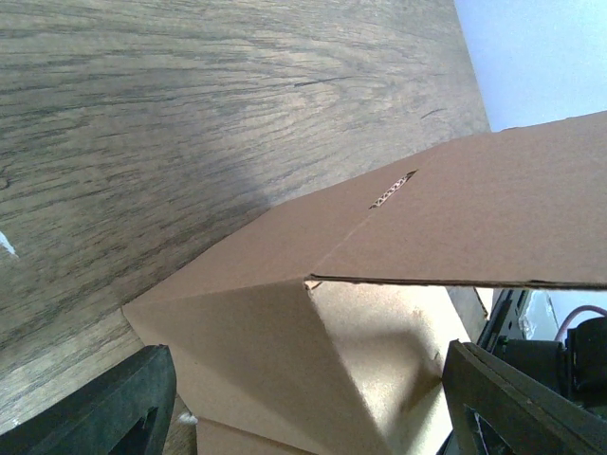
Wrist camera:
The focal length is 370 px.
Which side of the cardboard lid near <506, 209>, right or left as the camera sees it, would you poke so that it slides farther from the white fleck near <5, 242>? Left.
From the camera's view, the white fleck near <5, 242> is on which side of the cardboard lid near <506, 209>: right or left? Left.
